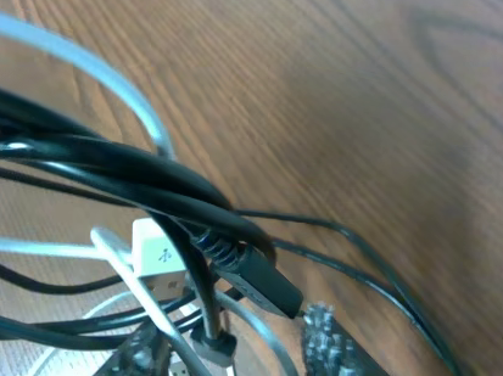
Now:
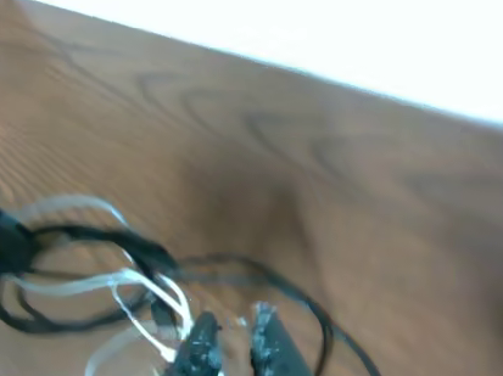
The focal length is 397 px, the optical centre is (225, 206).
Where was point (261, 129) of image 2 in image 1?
[433, 36]
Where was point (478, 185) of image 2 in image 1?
out of view
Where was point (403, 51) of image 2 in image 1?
out of view
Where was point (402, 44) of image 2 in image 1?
out of view
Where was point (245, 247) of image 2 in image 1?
[360, 218]
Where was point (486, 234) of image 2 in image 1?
out of view
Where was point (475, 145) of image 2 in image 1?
out of view
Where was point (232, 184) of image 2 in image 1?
[363, 110]
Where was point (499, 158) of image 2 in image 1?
out of view
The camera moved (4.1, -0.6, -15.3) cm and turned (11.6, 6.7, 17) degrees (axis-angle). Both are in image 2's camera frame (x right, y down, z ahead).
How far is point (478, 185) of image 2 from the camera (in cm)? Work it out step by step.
Same point in image 1: out of view, so can't triangulate
Depth by eye ≈ 38.2 cm
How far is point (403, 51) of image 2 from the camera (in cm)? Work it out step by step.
Same point in image 1: out of view, so can't triangulate
Depth by eye ≈ 41.7 cm
